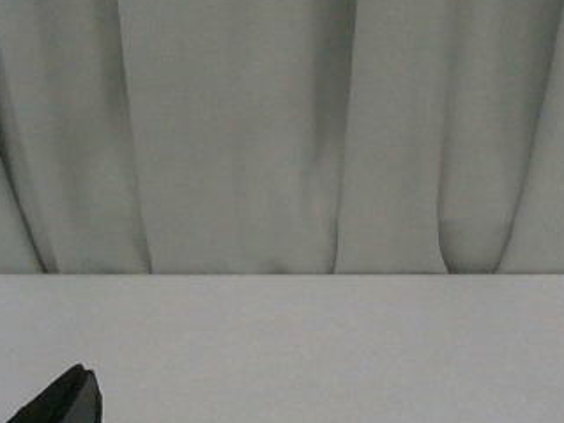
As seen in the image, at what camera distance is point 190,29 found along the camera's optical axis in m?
0.425

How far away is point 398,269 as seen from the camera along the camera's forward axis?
1.792ft

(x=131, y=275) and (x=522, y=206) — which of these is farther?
(x=131, y=275)

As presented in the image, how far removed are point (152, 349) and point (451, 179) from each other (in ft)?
0.785

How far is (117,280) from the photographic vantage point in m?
0.563

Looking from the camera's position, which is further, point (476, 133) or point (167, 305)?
point (167, 305)

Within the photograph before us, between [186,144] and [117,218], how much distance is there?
0.335 feet

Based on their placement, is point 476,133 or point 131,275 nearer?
point 476,133

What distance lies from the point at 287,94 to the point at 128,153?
0.130 m

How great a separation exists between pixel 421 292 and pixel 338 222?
89 millimetres

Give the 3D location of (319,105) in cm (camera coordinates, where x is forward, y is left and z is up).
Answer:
(46.2, -2.5, 7.0)

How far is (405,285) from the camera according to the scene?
1.788 feet

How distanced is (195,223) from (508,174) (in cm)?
22.8

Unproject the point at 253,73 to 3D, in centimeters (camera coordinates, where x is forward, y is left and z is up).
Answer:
(44.5, 1.7, 8.7)

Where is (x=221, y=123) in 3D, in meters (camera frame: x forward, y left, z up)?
(0.466, 0.039, 0.058)

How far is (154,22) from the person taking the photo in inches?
16.64

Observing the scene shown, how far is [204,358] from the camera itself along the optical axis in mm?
482

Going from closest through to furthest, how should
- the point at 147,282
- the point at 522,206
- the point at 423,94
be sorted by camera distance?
the point at 423,94 < the point at 522,206 < the point at 147,282

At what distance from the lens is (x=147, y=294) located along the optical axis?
54.6cm

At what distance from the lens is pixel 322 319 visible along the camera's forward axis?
0.514m

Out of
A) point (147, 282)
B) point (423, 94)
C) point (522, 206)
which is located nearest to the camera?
point (423, 94)

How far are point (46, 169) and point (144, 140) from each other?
8.1 centimetres

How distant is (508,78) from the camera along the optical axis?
44.6 centimetres
